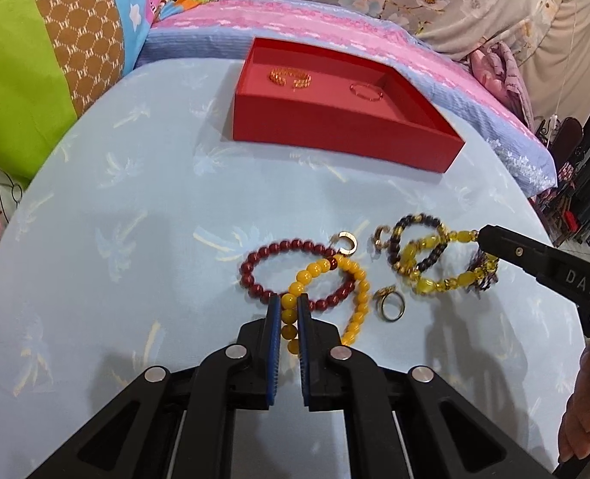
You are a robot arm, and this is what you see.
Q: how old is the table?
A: Can't tell from a photo.
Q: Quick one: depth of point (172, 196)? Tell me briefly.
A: Looks like 7.0 inches.
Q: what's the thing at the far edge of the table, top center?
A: It's a shallow red open box with some jewelry in it.
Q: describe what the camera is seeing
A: A black gripper is over a pale blue patterned table with beaded bracelets and small rings on it, a red box behind them, and colorful fabric in the background.
